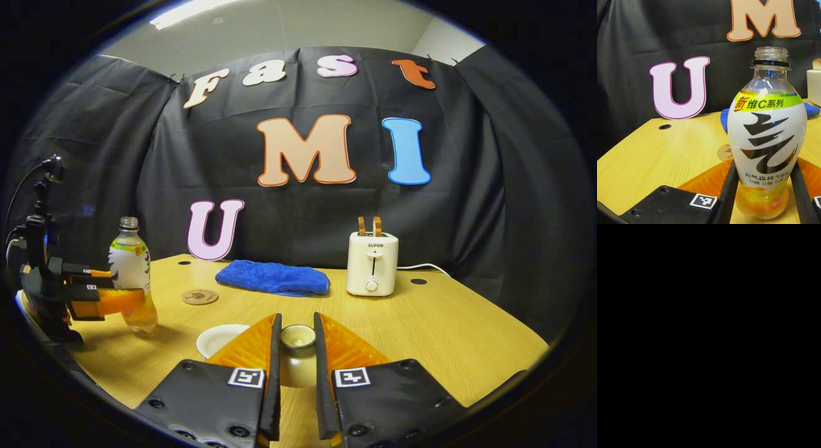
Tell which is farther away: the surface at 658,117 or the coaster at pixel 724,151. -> surface at 658,117
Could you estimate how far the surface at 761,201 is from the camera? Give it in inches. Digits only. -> 4.8
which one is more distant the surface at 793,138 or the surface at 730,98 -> surface at 730,98
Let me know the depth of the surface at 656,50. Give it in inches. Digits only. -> 25.3
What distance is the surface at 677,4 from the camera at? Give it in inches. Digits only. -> 21.4
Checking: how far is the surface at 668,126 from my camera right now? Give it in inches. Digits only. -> 24.2
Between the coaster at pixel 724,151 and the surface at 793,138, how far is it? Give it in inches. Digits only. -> 10.9
